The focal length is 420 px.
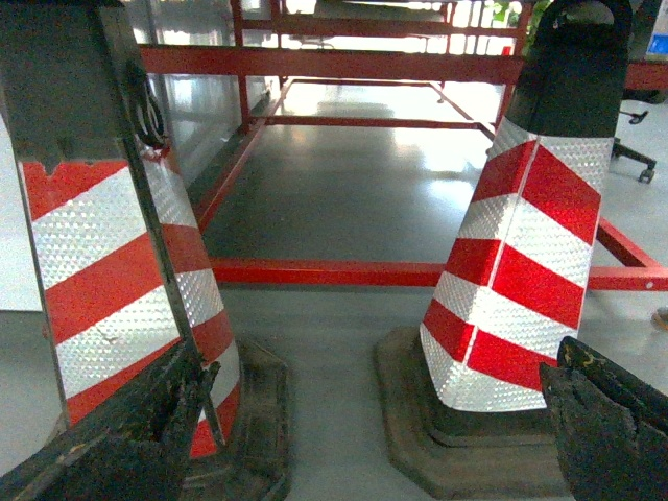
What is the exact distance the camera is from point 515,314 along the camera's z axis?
571 mm

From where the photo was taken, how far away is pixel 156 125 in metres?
0.436

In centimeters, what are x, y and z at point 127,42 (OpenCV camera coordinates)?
(-20.2, -20.4, 39.2)

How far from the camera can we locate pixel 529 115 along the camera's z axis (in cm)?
48.5

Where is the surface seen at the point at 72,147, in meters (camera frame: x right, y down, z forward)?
(-0.247, -0.103, 0.382)

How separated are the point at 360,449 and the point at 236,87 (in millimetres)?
1733

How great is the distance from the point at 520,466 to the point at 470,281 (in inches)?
11.79

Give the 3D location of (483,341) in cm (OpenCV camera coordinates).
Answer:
(19.5, 11.4, 58.7)

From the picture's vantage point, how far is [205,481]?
56.0 cm

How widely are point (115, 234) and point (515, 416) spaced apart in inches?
23.92

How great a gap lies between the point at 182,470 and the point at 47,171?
40.8 centimetres

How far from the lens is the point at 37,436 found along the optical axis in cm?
63.3

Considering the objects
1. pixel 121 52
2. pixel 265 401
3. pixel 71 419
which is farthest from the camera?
pixel 265 401

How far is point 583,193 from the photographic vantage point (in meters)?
0.506

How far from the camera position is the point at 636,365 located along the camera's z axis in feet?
2.840

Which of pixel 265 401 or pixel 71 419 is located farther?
pixel 265 401

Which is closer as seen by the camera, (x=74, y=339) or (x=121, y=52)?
(x=121, y=52)

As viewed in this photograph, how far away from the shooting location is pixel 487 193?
1.871 ft

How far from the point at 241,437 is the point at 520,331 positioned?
0.430 metres

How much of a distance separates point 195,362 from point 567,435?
0.081 m

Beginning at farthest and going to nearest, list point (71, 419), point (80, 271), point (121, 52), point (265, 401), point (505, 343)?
point (265, 401) → point (505, 343) → point (71, 419) → point (80, 271) → point (121, 52)

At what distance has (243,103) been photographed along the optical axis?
195.6 centimetres
